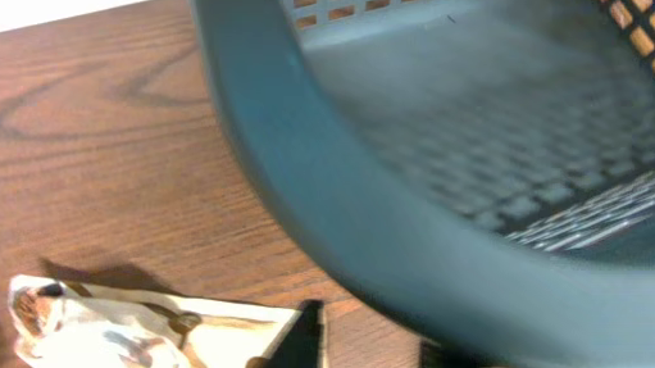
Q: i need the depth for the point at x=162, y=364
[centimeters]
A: Approximately 25.2 centimeters
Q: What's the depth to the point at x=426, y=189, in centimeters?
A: Approximately 34.5 centimeters
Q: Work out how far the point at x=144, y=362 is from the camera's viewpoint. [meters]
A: Approximately 0.250 meters
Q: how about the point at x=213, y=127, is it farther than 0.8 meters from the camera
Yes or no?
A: No
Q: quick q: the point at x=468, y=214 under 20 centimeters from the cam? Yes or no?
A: No
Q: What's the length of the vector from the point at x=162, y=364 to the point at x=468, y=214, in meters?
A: Approximately 0.245 meters
